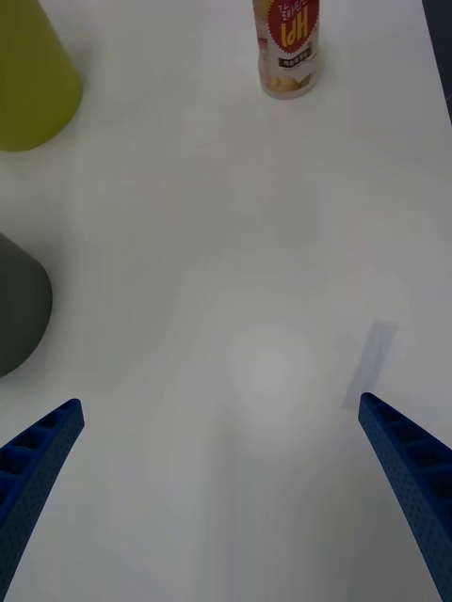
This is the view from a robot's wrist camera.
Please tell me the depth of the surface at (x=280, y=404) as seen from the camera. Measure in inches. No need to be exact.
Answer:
13 inches
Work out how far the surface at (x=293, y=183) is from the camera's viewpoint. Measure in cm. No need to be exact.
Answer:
39 centimetres
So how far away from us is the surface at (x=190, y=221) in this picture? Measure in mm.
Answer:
403 millimetres
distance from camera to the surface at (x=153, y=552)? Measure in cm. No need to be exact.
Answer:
31 centimetres
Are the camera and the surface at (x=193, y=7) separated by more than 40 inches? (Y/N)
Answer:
N
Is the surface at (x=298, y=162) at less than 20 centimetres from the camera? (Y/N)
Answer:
N
